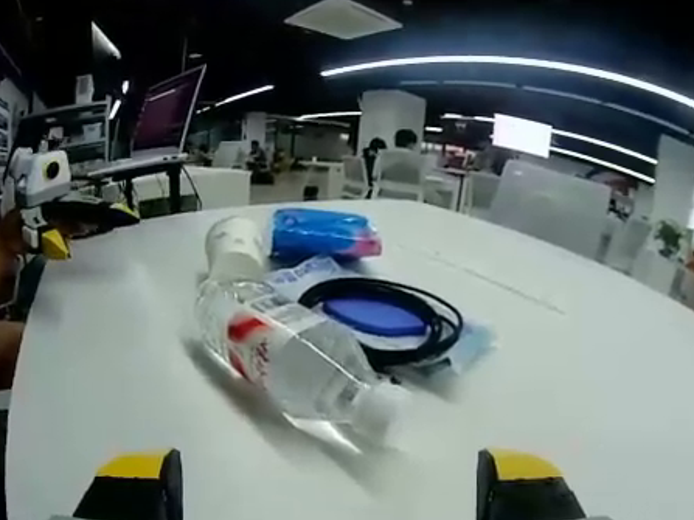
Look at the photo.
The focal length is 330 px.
Q: distance between the bottle at (295, 353) and the laptop at (160, 131)?
(A) 84.8 centimetres
(B) 39.6 centimetres
=> A
Jaw opening for the bottle at (295, 353)?
(A) 10.3 centimetres
(B) 5.6 centimetres
(C) 3.1 centimetres
=> B
please estimate depth for the laptop at (160, 131)
(A) 71.4 centimetres
(B) 45.5 centimetres
=> A
Camera-to-bottle at (295, 353) range?
(A) 17.4 centimetres
(B) 10.9 centimetres
=> A
